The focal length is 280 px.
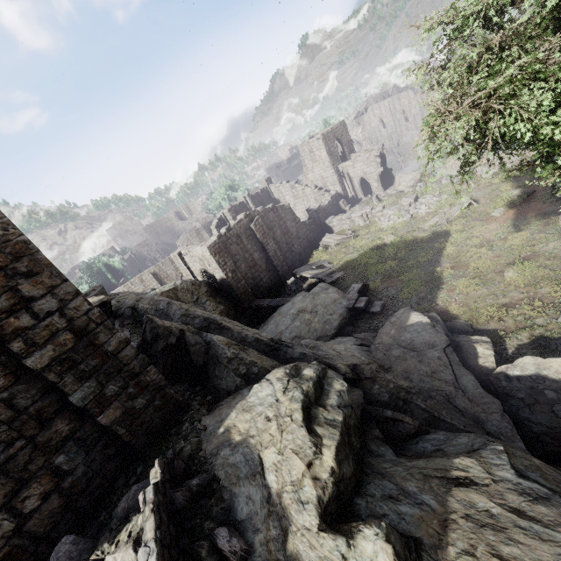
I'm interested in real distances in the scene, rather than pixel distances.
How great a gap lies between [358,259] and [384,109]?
191 feet

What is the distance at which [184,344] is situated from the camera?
861 cm

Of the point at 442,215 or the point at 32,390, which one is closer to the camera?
the point at 32,390

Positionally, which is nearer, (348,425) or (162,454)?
(348,425)

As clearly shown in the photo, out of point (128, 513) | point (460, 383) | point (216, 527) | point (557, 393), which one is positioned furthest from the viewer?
point (460, 383)

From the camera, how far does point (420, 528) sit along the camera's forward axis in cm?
368

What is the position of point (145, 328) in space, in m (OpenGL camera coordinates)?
(-4.27, -1.52, -8.90)

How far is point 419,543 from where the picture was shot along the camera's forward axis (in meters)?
3.51

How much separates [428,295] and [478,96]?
10.9 m

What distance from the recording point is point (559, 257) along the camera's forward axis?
1266cm

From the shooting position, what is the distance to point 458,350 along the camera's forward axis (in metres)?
10.2

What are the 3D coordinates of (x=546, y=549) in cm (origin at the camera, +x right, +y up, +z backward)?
(290, -293, -306)

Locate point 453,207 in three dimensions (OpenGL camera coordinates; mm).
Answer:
(13385, 5659, -21688)

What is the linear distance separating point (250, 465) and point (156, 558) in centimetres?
179

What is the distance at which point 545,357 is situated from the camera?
9.59 m

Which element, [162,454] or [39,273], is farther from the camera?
[162,454]

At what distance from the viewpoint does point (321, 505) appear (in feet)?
12.8

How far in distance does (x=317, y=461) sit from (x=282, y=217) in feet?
82.1

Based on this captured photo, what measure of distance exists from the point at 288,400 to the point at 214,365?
3016 mm

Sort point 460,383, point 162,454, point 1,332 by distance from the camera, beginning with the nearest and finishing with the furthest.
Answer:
point 1,332, point 162,454, point 460,383

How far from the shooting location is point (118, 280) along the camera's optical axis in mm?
62031

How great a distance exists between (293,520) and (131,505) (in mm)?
2921

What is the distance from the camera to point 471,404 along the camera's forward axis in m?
7.79
